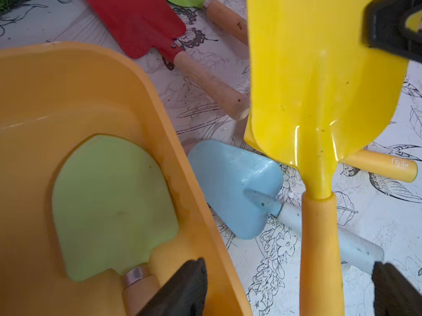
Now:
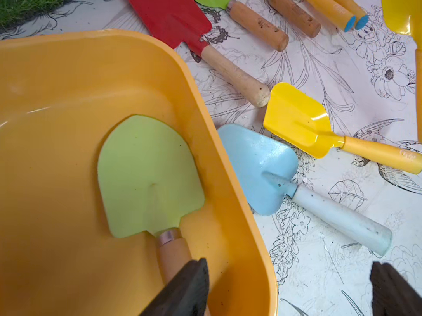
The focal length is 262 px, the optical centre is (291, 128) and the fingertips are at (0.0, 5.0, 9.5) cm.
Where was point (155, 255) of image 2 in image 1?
[121, 298]
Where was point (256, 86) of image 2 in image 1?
[234, 97]
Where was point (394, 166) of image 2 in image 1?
[386, 175]
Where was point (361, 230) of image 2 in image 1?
[351, 250]
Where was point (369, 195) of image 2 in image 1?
[360, 207]
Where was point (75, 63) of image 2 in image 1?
[19, 82]
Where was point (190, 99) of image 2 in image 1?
[155, 117]
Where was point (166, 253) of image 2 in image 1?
[133, 295]
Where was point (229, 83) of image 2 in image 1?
[206, 93]
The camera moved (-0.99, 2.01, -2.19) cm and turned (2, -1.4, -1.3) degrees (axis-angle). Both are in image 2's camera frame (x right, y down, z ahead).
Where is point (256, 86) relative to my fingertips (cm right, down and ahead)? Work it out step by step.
Match in image 1: (234, 97)
Lens distortion: small
With the camera's turn undone = (234, 97) rotated by (-2, 1.4, 1.3) degrees = (241, 105)
Parallax in y = 105 - 86 = 19 px
Pixels from centre = 105 - 128 = -23 px
Depth = (focal length × move down - pixels from centre × move ahead) / parallax = (262 × 2.01 - (-23) × (-2.19)) / 19 = (526.62 - 50.37) / 19 = 476.25 / 19 = 25.1 cm
Right of the camera ≈ -3.4 cm
Down from the camera ≈ -3.7 cm
From the fingertips = (right, down, depth) - fingertips = (-3.4, -3.7, 25.1) - (0.0, 5.0, 9.5) = (-3.4, -8.7, 15.6) cm
Would the fingertips close on that exact spot? no
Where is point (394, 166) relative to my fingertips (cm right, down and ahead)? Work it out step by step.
Match in image 1: (386, 175)
Lens distortion: small
With the camera's turn undone = (386, 175) rotated by (-2, 1.4, 1.3) degrees = (393, 187)
Parallax in y = 187 - 166 = 21 px
Pixels from centre = 187 - 128 = 59 px
Depth = (focal length × move down - pixels from centre × move ahead) / parallax = (262 × 2.01 - 59 × (-2.19)) / 21 = (526.62 - (-129.21)) / 21 = 655.83 / 21 = 31.2 cm
Right of the camera ≈ 12.3 cm
Down from the camera ≈ 4.3 cm
From the fingertips = (right, down, depth) - fingertips = (12.3, 4.3, 31.2) - (0.0, 5.0, 9.5) = (12.3, -0.7, 21.7) cm
Would the fingertips close on that exact spot? no
